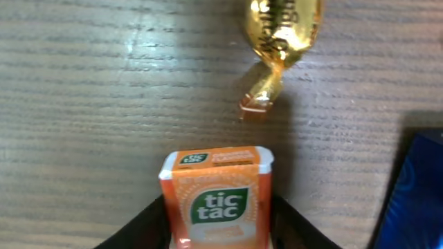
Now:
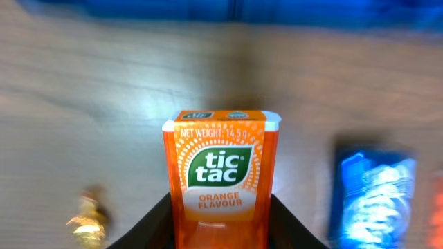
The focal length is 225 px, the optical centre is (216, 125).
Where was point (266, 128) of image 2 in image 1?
moved
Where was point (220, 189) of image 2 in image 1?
moved
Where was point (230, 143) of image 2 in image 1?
moved
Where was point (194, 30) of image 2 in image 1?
out of view
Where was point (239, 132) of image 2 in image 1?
moved
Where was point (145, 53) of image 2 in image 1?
out of view
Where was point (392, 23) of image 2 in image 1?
out of view
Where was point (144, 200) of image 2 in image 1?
out of view
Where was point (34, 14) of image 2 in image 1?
out of view
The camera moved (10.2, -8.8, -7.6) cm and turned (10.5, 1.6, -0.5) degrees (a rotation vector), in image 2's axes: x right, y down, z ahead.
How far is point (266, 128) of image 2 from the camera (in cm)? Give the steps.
Same point in image 1: it moved, so can't triangulate
Estimated depth ≈ 6.7 cm
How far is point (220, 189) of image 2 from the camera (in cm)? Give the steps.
Same point in image 1: it moved, so can't triangulate
Estimated depth ≈ 7.1 cm
